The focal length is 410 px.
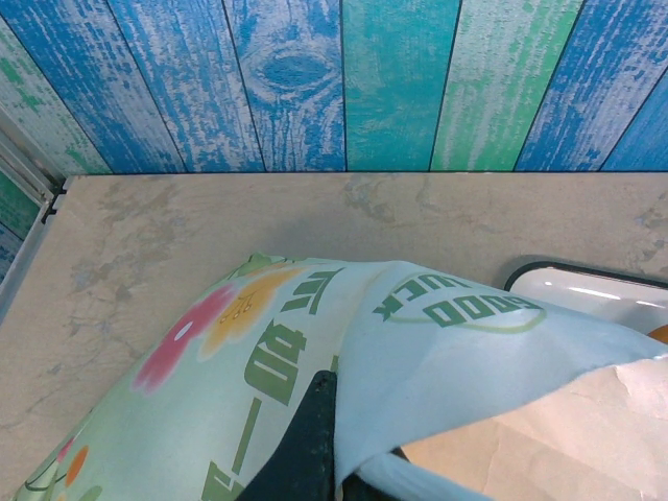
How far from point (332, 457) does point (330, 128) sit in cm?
39.6

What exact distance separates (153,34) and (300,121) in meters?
0.150

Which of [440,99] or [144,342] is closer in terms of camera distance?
[144,342]

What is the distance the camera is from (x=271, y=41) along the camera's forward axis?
351mm

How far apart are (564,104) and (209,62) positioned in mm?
338

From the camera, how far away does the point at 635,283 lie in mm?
346

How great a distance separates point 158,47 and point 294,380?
13.95 inches

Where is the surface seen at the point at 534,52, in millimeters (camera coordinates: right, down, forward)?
(172, -171, 348)

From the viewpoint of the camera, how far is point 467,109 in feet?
1.308

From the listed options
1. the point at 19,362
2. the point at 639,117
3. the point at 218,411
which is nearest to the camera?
the point at 218,411

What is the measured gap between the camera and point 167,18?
337 millimetres

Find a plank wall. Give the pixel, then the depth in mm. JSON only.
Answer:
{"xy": [397, 84], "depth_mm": 380}

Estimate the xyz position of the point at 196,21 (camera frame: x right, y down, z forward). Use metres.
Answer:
(-0.117, -0.192, 0.338)

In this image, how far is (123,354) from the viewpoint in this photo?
35.5 cm

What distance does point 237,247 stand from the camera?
1.336ft

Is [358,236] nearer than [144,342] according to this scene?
No

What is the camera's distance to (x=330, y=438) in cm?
6.8

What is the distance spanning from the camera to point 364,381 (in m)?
0.082
